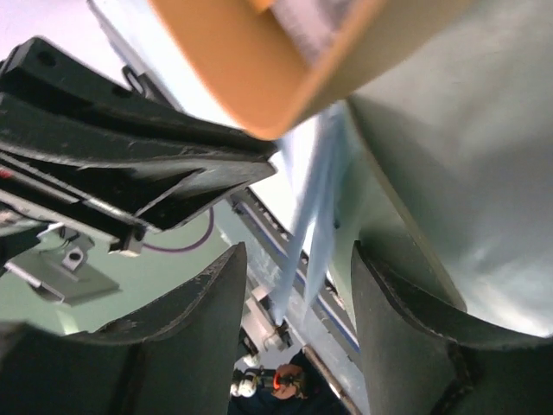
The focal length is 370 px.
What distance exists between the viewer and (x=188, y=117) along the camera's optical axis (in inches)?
7.39

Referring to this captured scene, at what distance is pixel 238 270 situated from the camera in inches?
4.78

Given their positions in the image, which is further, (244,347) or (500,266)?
(244,347)

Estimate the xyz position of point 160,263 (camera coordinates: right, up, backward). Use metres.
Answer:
(-0.471, -0.228, -1.555)

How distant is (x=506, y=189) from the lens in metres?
0.09

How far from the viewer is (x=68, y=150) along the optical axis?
16.3cm

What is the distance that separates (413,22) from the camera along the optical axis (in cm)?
6.3

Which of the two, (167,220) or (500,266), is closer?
(500,266)

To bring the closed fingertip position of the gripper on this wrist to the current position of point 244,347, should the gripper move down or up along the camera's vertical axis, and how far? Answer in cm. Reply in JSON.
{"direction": "down", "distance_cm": 39.0}

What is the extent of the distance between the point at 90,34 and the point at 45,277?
49.5 cm

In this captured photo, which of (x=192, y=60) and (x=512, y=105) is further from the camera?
(x=192, y=60)

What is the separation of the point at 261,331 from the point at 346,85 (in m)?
1.06

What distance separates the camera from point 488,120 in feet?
0.27

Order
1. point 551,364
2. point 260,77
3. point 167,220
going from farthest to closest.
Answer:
point 167,220
point 260,77
point 551,364

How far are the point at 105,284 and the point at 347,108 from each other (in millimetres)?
1102

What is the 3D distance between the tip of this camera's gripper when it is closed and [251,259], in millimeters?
570

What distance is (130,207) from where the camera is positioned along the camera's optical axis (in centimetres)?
20.1

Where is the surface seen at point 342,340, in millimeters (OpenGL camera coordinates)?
(66, -131, -364)

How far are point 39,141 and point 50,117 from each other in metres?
0.01

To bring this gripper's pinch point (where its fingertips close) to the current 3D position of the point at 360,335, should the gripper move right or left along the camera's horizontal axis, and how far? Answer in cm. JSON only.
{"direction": "right", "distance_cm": 1.9}

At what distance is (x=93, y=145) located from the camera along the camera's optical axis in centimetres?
16.8

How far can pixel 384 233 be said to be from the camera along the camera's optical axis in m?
0.13

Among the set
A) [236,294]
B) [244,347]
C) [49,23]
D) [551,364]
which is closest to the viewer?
[551,364]

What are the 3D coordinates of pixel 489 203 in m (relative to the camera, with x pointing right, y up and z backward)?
(0.058, 0.001, -0.096)

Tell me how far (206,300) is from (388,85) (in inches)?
3.03

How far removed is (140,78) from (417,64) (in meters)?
0.45

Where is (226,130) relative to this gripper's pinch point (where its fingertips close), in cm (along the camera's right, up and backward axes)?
(-3.3, 5.6, -3.9)
